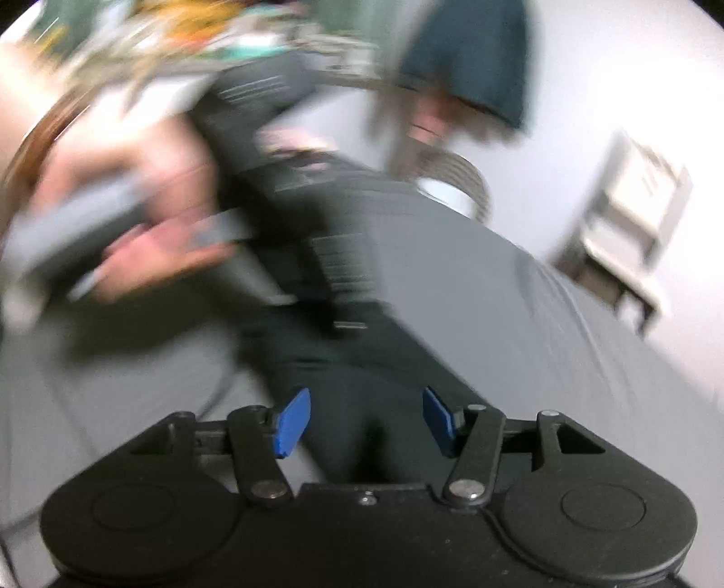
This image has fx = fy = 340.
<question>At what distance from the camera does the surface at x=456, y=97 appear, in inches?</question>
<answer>~43.2 in.</answer>
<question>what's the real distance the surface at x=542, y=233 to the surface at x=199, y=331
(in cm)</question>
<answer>~156.8 cm.</answer>
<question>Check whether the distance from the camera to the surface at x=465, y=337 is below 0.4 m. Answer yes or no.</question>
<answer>Yes.</answer>
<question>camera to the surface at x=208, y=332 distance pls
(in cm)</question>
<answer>~21.9 cm.</answer>
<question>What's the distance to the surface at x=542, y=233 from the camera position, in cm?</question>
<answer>~140.9 cm.</answer>
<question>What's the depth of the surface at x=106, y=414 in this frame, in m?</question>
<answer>~0.152 m.</answer>
